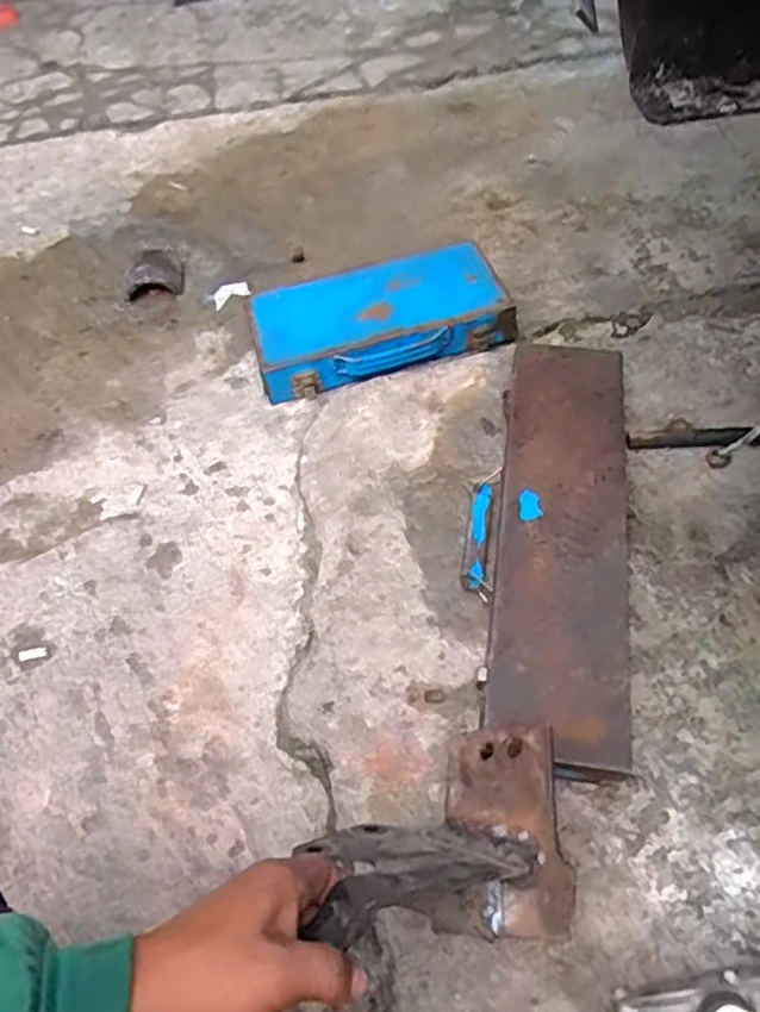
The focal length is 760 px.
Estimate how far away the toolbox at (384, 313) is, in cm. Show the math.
Endpoints: (255, 351), (505, 288)
Real size ≈ 32.2 cm
Apparent size = √((505 - 255)² + (351 - 288)²) = 258 px
Depth = focal length × real size / apparent size = 760 × 32.2 / 258 = 94.9 cm
